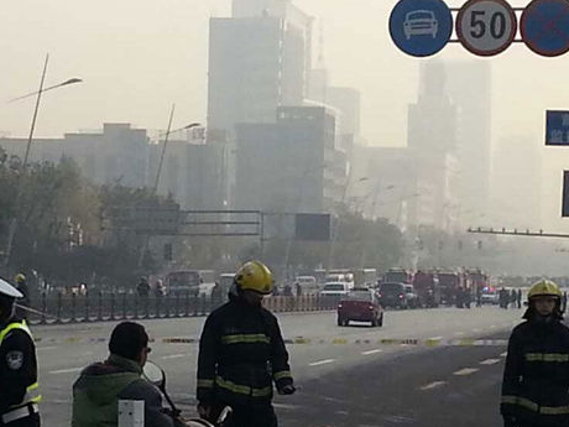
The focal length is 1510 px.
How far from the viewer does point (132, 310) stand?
62.8 m

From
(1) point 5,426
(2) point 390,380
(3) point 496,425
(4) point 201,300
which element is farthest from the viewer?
(4) point 201,300

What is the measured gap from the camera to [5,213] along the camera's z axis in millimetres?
66406

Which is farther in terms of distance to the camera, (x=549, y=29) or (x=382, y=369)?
(x=382, y=369)

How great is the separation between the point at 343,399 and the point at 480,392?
3.69m

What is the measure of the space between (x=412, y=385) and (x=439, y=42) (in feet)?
23.5

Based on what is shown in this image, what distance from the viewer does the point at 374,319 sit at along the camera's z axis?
5820cm

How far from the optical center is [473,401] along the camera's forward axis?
23.5 metres

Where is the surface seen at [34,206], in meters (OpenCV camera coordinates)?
(-12.99, -0.38, 78.36)

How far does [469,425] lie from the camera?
19.5 metres

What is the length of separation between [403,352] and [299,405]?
17.6m

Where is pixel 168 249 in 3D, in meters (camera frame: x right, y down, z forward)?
(-5.78, 1.80, 75.46)

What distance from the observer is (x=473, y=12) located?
22039mm

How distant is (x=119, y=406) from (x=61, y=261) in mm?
73400

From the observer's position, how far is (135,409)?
573 cm

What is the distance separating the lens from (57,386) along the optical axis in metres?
23.1

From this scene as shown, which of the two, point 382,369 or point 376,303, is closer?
point 382,369

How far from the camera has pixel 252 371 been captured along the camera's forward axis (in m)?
10.1

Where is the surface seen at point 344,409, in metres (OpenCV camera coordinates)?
(0.84, 2.73, 21.01)

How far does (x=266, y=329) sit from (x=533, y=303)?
1843 millimetres

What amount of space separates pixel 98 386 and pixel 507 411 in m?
4.24

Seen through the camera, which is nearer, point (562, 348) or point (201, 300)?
point (562, 348)

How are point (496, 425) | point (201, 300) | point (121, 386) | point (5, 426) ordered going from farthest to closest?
point (201, 300) > point (496, 425) > point (5, 426) > point (121, 386)
